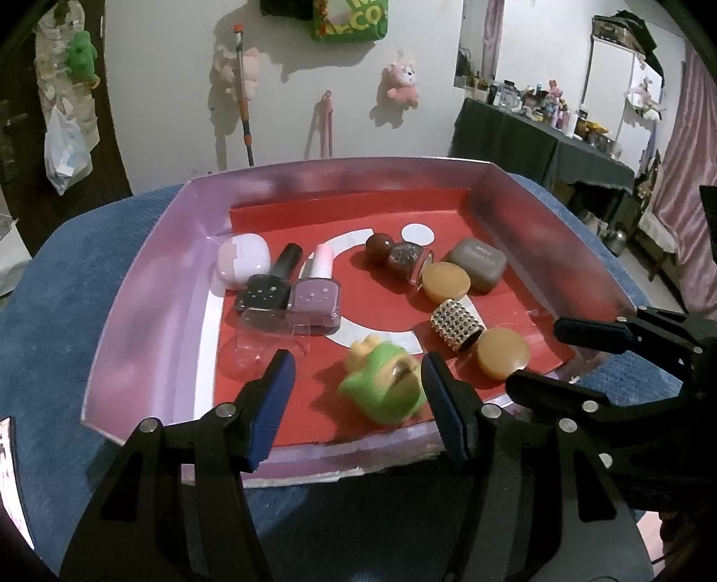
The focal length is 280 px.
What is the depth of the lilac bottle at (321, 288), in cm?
19.2
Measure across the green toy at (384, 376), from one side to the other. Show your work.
Real size ~ 3.4 cm
Opposite edges: (360, 407), (406, 351)
Apparent size = sqrt((406 - 360)**2 + (407 - 351)**2) = 72 px
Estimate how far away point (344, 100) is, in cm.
110.9
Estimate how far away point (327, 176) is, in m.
0.242
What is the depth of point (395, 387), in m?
0.119
